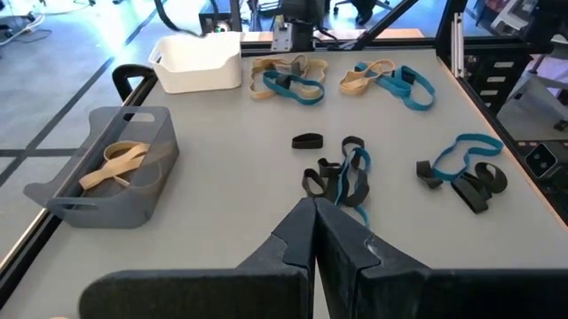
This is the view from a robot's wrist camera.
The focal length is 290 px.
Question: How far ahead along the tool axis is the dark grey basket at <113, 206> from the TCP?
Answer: 22.7 cm

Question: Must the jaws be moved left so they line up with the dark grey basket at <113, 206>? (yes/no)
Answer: Yes

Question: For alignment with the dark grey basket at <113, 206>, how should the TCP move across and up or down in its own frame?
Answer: 23.3 cm left / 12.3 cm down

